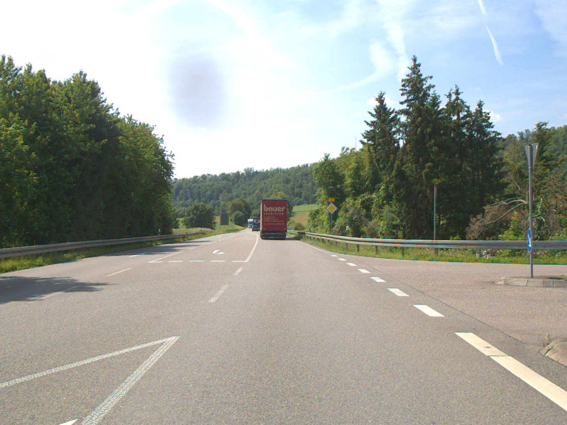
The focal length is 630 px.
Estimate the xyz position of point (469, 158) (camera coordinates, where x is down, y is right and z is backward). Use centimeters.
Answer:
(-395, 1430, -4796)

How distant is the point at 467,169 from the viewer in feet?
165

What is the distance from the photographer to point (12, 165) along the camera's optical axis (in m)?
28.8

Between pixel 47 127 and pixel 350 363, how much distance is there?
3263 centimetres

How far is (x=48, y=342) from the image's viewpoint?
310 inches

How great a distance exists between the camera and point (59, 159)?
115 feet

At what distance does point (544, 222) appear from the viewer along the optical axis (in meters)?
31.1

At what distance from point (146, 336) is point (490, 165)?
45214 mm

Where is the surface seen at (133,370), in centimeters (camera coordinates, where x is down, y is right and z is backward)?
(152, -151, -641)

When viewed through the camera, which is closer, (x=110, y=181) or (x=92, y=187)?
(x=92, y=187)

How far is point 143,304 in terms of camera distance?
11.4 m

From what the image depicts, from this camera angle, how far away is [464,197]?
43136mm

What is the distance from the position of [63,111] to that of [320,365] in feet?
119

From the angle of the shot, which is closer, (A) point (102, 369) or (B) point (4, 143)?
(A) point (102, 369)

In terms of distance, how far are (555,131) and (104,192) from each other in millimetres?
37483

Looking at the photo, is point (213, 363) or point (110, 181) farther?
point (110, 181)

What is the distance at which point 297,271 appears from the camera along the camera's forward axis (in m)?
18.9

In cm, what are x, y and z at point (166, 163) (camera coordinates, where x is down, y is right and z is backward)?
(-466, -1154, -6306)

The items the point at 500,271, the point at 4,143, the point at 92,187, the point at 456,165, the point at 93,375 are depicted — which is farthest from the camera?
the point at 456,165

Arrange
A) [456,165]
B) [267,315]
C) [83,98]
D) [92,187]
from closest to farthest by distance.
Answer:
[267,315]
[83,98]
[92,187]
[456,165]

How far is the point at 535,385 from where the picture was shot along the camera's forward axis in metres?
5.82

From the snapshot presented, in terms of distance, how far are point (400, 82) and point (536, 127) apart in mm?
18670

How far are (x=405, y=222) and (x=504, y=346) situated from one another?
1332 inches
